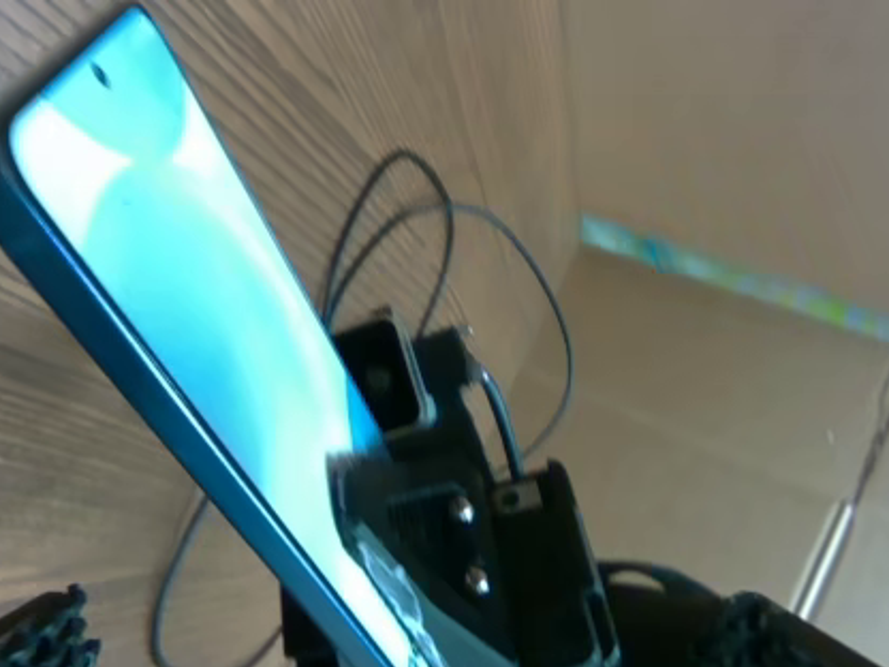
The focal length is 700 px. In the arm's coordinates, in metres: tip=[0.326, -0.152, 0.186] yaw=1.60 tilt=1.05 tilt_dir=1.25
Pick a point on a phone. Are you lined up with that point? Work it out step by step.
Phone: at (105, 191)
Going straight down, the gripper lands: left of the picture
Offset right in the picture ≈ 0.015 m
Offset up in the picture ≈ 0.045 m
Picture right, in the arm's axes = (cos(yaw), sin(yaw)) = (cos(1.60), sin(1.60)) = (-0.029, 1.000)
Picture up, in the arm's axes = (-sin(yaw), cos(yaw)) = (-1.000, -0.029)
Move = offset right · picture right + offset up · picture up = 0.015 · (-0.029, 1.000) + 0.045 · (-1.000, -0.029) = (-0.045, 0.014) m
Goal = tip + move = (0.326, -0.152) + (-0.045, 0.014) = (0.281, -0.138) m
Length of the move = √((-0.045)² + 0.014²) = 0.047 m
Lined up (within 0.02 m)? 0.047 ≥ 0.02, so no
